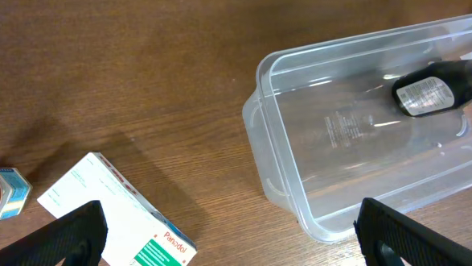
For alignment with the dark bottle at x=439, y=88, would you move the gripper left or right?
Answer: Right, as far as I can tell.
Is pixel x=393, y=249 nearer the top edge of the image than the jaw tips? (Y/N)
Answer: N.
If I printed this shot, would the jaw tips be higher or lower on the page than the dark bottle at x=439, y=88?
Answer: The jaw tips are lower in the shot.
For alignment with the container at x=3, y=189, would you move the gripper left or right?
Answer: Left, as far as I can tell.
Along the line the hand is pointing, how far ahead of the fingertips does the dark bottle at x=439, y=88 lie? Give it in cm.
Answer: About 17.1cm along the axis.
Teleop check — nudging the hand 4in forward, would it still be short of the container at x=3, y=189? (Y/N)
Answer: N
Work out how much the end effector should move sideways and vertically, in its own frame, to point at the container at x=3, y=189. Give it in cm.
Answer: The gripper should go 16.3cm to the left and 5.1cm down.
